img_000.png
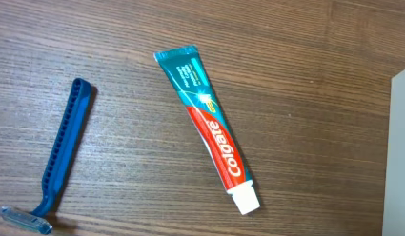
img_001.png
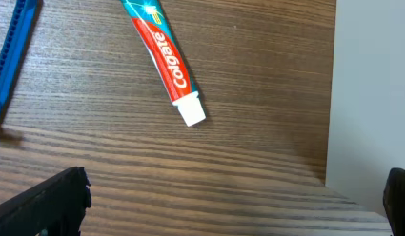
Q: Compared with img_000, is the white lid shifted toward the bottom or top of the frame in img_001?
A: Top
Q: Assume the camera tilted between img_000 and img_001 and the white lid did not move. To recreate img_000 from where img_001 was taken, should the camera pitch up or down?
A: Up
